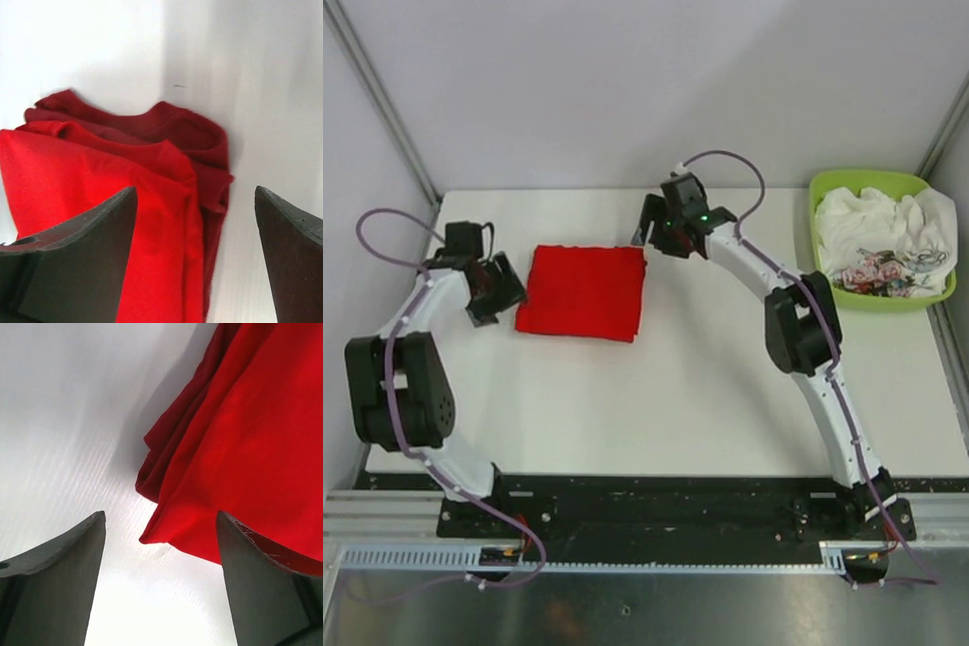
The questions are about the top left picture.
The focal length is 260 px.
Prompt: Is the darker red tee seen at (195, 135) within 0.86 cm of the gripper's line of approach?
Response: No.

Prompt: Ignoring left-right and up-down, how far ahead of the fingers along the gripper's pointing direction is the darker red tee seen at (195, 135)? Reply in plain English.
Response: In the gripper's forward direction, the gap from the tips to the darker red tee seen at (195, 135) measures 6.5 cm.

